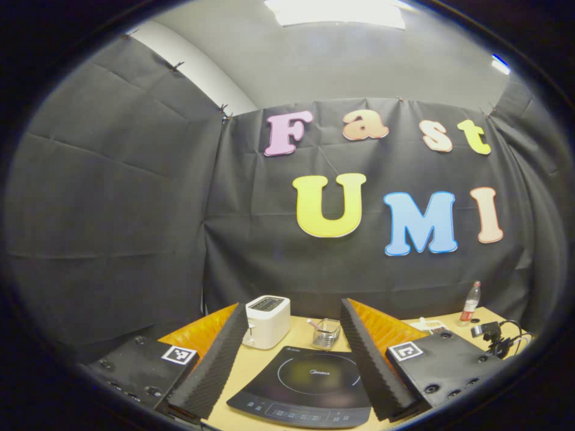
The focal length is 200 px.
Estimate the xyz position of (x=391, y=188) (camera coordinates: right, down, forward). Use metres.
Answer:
(0.481, -0.142, 0.801)

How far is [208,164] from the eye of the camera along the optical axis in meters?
1.08

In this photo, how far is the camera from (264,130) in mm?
1109

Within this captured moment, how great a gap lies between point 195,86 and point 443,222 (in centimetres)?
166.9

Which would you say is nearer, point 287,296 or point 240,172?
point 287,296

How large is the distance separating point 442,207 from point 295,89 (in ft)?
7.80

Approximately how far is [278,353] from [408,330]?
55.5 centimetres

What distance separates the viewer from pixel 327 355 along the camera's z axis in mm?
422

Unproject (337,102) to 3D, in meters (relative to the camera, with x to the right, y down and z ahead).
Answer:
(0.312, -0.811, 0.998)

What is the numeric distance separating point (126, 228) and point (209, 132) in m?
0.86

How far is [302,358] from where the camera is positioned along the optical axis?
41.7cm

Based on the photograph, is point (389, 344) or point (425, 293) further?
point (425, 293)

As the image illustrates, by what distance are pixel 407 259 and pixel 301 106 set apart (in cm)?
116.5

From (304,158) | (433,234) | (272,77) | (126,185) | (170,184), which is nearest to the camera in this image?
(126,185)

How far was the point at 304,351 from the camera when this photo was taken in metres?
0.46

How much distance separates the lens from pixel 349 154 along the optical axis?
0.91 meters

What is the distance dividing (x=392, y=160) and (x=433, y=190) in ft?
0.85

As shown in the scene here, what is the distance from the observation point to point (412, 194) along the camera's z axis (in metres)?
0.76

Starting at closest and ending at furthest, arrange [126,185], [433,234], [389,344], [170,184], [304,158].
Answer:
[389,344] → [126,185] → [433,234] → [170,184] → [304,158]

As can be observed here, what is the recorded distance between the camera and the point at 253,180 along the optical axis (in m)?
1.05

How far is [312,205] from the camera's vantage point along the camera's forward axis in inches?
35.81

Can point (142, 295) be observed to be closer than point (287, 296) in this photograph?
Yes

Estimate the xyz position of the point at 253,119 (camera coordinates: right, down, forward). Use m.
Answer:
(-0.229, -0.746, 1.160)
